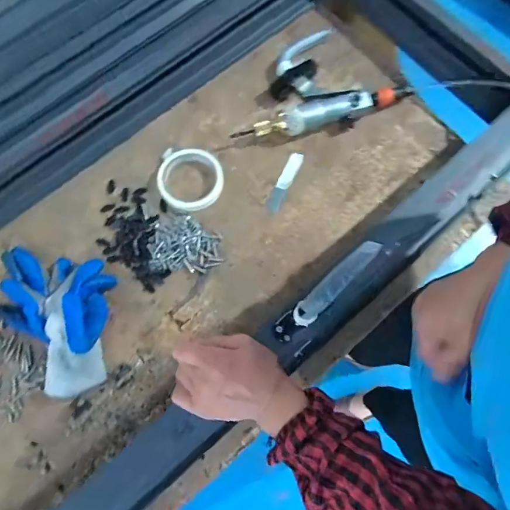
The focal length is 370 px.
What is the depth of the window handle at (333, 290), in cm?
41.0
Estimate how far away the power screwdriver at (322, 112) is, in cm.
57.9
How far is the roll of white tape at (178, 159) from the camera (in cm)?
56.0
